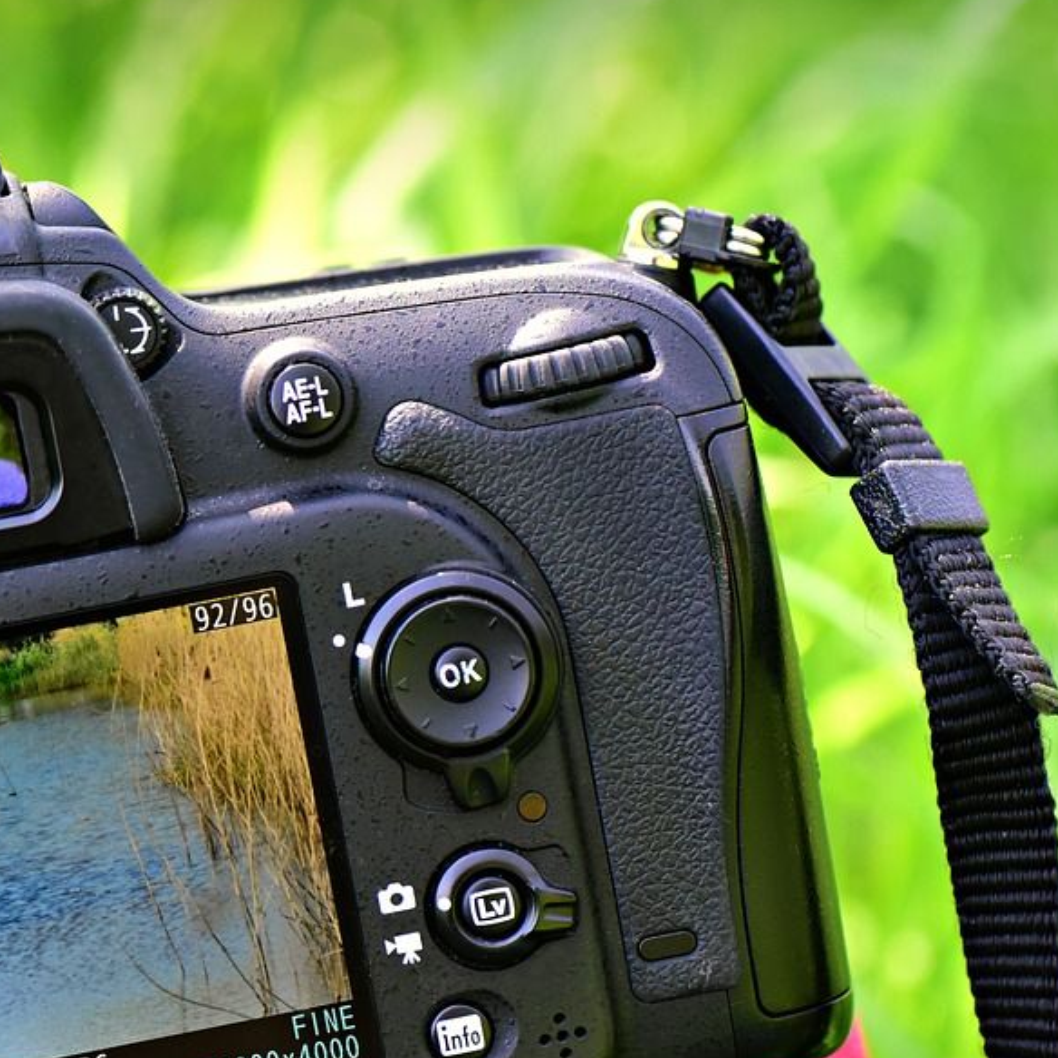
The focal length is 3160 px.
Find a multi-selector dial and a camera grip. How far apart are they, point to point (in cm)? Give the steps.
Multi-selector dial: pixel (459, 678), depth ~ 32.1 cm
Camera grip: pixel (624, 647), depth ~ 32.7 cm
Gap across the image ~ 1.8 cm
Depth gap = 32.7 - 32.1 = 0.6 cm
Straight-line distance = sqrt(gap across the image**2 + depth gap**2) = sqrt(1.8**2 + 0.6**2) = 1.9 cm
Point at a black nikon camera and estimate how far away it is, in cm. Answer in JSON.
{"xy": [120, 721], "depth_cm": 32.1}
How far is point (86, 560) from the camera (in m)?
0.320
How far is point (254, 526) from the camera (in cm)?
32.2
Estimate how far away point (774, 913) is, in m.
0.329
